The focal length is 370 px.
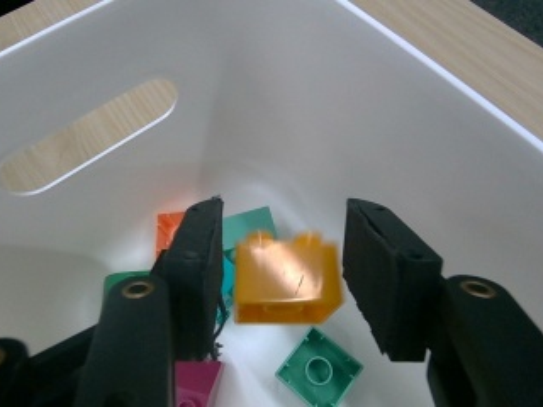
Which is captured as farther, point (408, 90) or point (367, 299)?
point (408, 90)

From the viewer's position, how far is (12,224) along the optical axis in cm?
16.1

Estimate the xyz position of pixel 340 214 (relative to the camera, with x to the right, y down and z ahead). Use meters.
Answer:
(0.037, 0.006, 0.205)

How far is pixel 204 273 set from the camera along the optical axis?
7.2 cm

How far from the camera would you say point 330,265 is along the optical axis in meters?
0.094

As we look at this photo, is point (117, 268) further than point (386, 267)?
Yes

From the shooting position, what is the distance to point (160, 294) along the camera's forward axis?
6.5cm

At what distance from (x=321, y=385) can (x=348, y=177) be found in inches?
4.06

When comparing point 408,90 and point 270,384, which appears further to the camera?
point 270,384

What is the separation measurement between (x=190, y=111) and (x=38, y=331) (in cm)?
13.8

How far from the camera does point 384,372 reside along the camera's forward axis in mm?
201

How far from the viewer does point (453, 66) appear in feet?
0.974

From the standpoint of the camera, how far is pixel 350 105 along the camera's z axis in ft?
0.470

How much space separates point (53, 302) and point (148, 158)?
98 mm

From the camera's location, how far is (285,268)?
9.4cm

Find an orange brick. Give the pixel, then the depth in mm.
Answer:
[287, 280], 93 mm

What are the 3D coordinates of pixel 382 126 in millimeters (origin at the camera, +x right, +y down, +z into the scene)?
(40, -28, 136)
